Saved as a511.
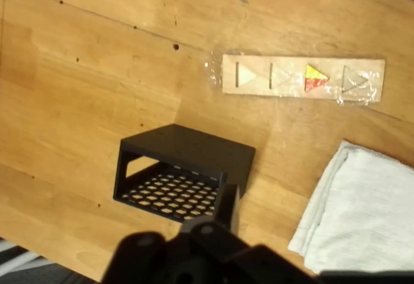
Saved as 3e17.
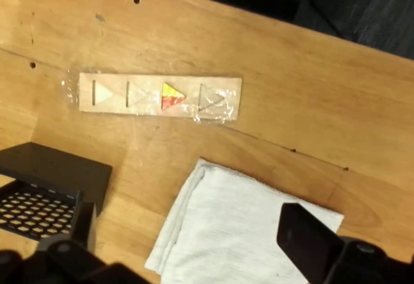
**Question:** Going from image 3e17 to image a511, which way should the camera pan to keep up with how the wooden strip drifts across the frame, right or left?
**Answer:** right

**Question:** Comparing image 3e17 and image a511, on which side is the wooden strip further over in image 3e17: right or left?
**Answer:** left

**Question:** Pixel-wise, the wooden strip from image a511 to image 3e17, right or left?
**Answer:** left

